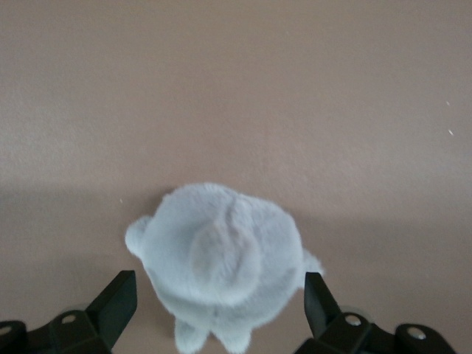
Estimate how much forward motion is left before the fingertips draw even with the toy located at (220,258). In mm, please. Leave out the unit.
8
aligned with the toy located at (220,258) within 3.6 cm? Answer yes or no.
Yes.
